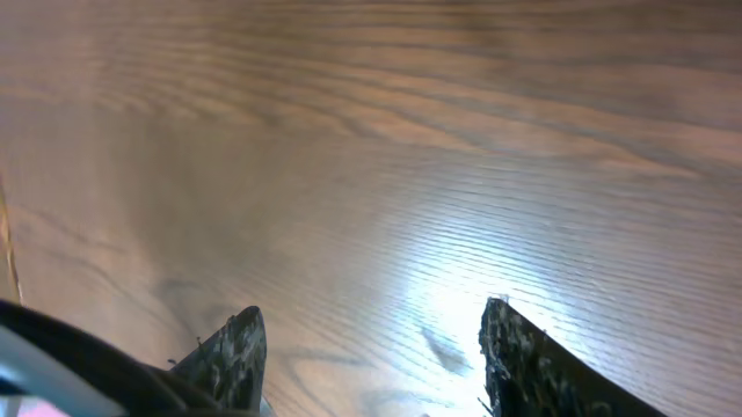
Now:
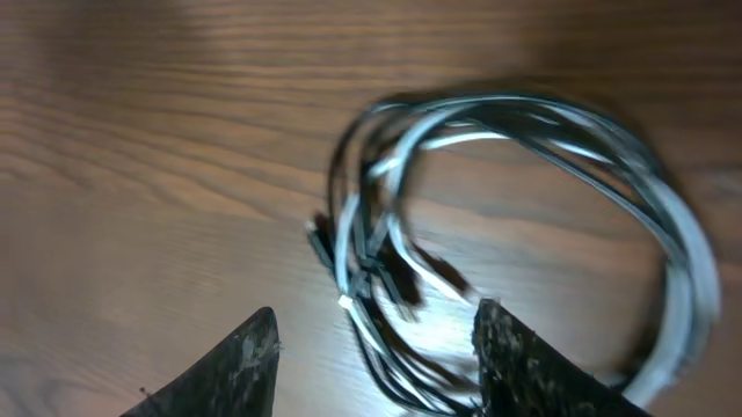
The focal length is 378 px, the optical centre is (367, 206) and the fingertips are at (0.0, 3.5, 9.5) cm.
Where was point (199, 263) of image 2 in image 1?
[387, 195]
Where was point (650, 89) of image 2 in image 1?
out of view
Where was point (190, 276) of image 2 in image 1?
[374, 208]
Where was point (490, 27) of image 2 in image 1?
out of view
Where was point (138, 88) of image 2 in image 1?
[342, 24]
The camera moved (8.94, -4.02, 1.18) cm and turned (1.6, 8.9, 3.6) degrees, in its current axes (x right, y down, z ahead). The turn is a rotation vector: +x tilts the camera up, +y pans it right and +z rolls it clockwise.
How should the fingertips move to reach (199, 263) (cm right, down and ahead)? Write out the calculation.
Match in image 1: (387, 195)
Lens distortion: small
Without the rotation = (387, 195) rotated by (-1.6, -8.9, -3.6) degrees = (328, 206)
Disparity in x = 328 − 199 = 129 px
Pixels from centre = 328 − 367 = -39 px
Depth = (focal length × move right − pixels from centre × move ahead) ÷ disparity = (378 × 8.94 − (-39) × 1.18) ÷ 129 = (3379.32 − (-46.02)) ÷ 129 = 3425.34 ÷ 129 = 26.6 cm
Right of the camera = (x − centre x) × depth ÷ focal length = (199 − 367) × 26.6 ÷ 378 = -11.8 cm
Down from the camera = (y − centre y) × depth ÷ focal length = (263 − 206) × 26.6 ÷ 378 = 4.0 cm
Offset = (right, down, depth) − fingertips = (-11.8, 4.0, 26.6) − (0.0, 3.5, 9.5) = (-11.8, 0.5, 17.1) cm
If I closed now, would that point be between the fingertips? no
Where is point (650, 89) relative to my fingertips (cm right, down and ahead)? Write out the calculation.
Match in image 1: out of view, so can't triangulate
Depth ≈ 14.9 cm
Right of the camera ≈ 11.3 cm
Down from the camera ≈ -4.7 cm
Offset = (right, down, depth) − fingertips = (11.3, -4.7, 14.9) − (0.0, 3.5, 9.5) = (11.3, -8.2, 5.4) cm
If I closed now, would that point be between the fingertips? no
